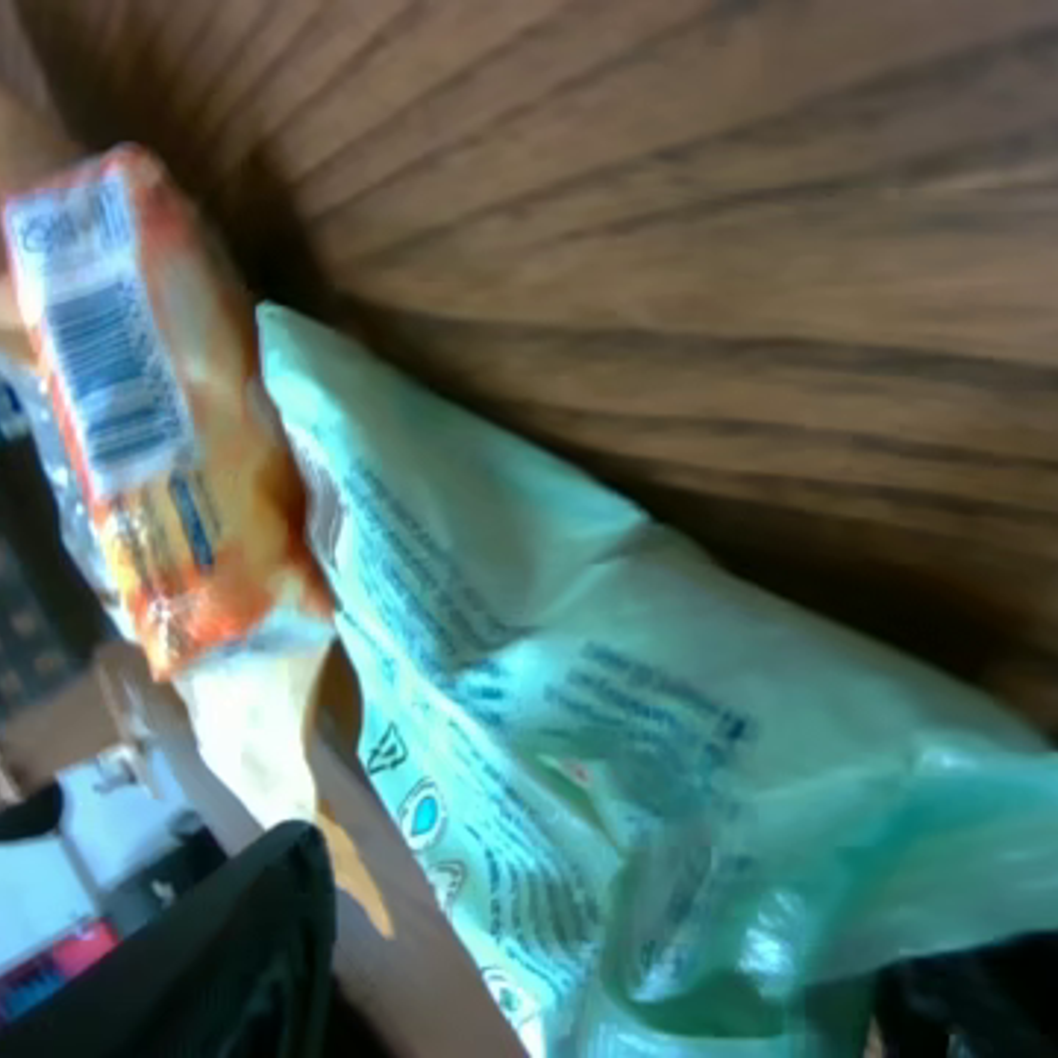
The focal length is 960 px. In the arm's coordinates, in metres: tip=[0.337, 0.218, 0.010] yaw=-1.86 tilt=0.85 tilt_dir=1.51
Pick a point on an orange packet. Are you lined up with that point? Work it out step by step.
Orange packet: pixel (130, 298)
Spot straight below the gripper: (765, 753)
Offset right in the image ~ -0.095 m
Offset up in the image ~ 0.034 m
Image right, in the arm's axes = (cos(yaw), sin(yaw)) = (cos(-1.86), sin(-1.86)) = (-0.285, -0.958)
Image up, in the arm's axes = (-sin(yaw), cos(yaw)) = (0.958, -0.285)
Move = offset right * image right + offset up * image up = -0.095 * (-0.285, -0.958) + 0.034 * (0.958, -0.285) = (0.060, 0.081) m
New position = tip + move = (0.337, 0.218) + (0.060, 0.081) = (0.397, 0.299) m
Length of the move = sqrt(0.060**2 + 0.081**2) = 0.101 m
Lined up (within 0.02 m)? 0.101 >= 0.02, so no
